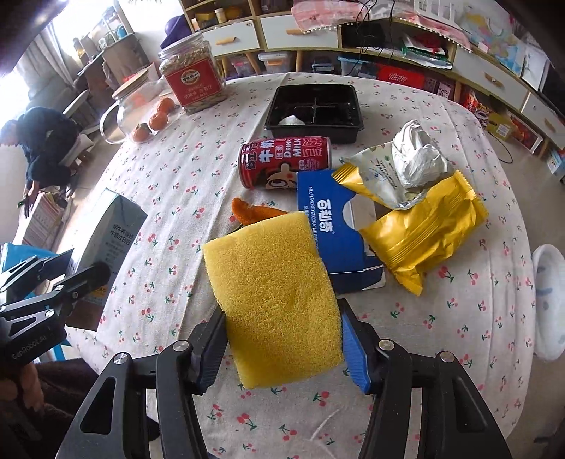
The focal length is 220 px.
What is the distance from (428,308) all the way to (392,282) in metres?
0.042

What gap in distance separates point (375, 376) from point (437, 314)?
135 millimetres

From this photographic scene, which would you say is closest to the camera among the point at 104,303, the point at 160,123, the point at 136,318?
the point at 104,303

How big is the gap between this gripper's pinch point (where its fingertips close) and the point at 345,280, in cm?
5.8

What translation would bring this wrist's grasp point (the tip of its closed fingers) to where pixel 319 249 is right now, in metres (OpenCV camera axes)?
(0.026, -0.036, 0.034)

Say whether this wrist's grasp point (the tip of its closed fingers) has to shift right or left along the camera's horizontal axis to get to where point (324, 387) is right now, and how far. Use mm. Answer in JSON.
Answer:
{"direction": "right", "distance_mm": 31}

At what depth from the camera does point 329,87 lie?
24.6 cm

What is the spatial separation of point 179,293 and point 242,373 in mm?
123

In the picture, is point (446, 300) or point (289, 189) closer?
point (446, 300)

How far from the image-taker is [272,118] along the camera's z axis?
9.20 inches

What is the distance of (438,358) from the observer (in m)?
0.060

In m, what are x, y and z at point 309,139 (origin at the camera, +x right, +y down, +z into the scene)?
(0.023, -0.099, 0.180)

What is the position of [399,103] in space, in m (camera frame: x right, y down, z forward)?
(0.188, -0.236, 0.258)

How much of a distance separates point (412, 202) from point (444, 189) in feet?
0.118

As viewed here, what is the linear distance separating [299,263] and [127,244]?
0.140 metres

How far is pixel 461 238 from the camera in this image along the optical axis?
14.7cm

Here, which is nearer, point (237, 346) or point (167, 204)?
point (237, 346)

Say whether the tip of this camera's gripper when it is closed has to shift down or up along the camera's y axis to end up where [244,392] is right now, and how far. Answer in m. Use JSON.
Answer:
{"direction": "down", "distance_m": 0.083}

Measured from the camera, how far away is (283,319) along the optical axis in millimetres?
101

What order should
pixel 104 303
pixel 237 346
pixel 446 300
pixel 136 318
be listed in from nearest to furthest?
1. pixel 237 346
2. pixel 104 303
3. pixel 446 300
4. pixel 136 318

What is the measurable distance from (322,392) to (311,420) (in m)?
0.027

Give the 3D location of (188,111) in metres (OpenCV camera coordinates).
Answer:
(-0.179, -0.257, 0.318)

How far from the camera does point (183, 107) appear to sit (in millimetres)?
311

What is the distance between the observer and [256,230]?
0.374 feet

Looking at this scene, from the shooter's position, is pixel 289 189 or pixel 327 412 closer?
pixel 327 412

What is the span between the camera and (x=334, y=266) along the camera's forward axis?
0.521 ft

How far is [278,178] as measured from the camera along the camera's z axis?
0.628ft
